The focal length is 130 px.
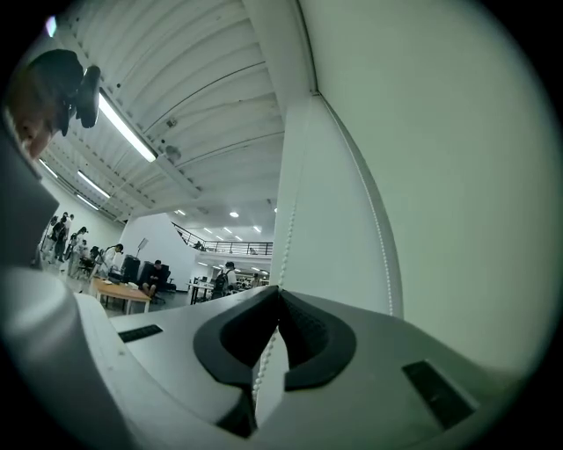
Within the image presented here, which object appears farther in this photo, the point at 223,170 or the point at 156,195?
the point at 156,195

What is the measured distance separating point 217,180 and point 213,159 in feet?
1.34

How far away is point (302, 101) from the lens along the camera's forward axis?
63.3 centimetres

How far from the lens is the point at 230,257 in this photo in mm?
4326

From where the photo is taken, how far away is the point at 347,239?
0.754 feet

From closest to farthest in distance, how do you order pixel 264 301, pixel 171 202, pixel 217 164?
pixel 264 301 < pixel 217 164 < pixel 171 202

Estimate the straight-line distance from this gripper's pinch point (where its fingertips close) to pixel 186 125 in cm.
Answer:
178.7

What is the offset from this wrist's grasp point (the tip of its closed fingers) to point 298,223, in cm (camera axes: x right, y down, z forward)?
(4.9, -5.5, 16.5)

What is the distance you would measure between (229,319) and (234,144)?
1659mm

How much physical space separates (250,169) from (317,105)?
126.4 centimetres

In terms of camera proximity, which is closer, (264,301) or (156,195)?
(264,301)

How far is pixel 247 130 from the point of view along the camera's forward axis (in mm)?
1177

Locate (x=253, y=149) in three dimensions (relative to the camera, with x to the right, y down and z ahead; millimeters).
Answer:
(-279, -856, 1392)

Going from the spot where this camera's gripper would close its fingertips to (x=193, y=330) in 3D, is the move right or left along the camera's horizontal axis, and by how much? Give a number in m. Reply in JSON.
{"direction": "left", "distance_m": 0.033}

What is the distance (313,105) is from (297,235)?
2.396ft

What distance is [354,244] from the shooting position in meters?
0.22

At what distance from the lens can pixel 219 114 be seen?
39.74 inches

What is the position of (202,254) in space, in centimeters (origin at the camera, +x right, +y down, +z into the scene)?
(-267.4, 106.6, 429.2)

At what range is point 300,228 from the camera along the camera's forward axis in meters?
0.27

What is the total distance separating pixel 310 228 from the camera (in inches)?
10.26

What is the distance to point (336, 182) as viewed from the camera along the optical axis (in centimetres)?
29.1

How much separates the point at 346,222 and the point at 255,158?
1541 millimetres

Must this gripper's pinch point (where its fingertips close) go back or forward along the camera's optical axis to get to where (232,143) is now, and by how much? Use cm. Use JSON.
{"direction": "forward", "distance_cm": 121.3}

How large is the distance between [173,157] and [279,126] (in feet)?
3.69

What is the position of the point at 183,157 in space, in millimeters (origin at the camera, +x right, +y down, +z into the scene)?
(-1295, -915, 1479)

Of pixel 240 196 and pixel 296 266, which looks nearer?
pixel 296 266

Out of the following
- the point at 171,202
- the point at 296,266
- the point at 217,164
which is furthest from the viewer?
the point at 171,202
